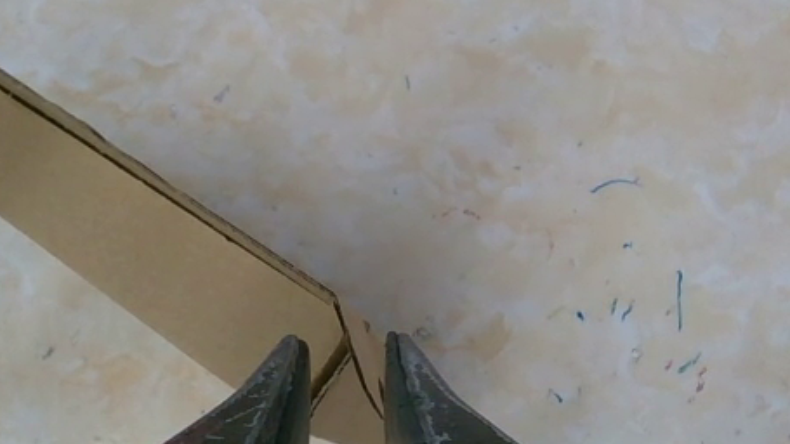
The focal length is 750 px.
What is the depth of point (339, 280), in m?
0.324
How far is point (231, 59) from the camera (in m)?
0.371
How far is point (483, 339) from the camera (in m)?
0.305
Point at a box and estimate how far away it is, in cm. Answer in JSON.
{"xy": [174, 264], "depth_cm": 19.1}
